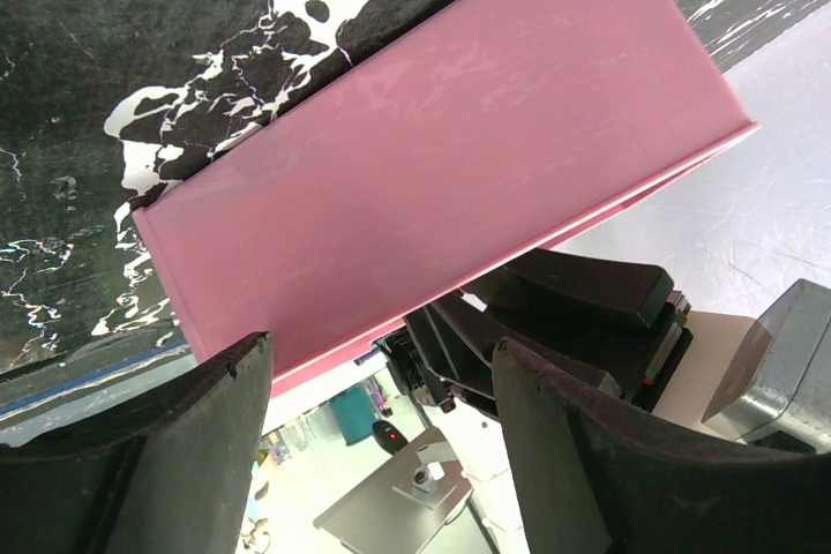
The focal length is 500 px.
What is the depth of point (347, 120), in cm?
14.5
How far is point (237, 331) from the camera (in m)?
0.156
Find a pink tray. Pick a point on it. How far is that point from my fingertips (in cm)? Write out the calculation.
Where the fingertips would meet: pixel (380, 341), depth ≈ 14.9 cm
Pink tray: pixel (538, 106), depth ≈ 13.8 cm
Forward = object depth − fingertip depth = 13.8 − 14.9 = -1.1 cm
Right of the fingertips ≈ 4.4 cm
Down from the fingertips ≈ -6.6 cm
Straight-line distance = √(forward² + right² + down²) = √((-1.1)² + 4.4² + (-6.6)²) = 8.0 cm
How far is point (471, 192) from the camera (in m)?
0.140
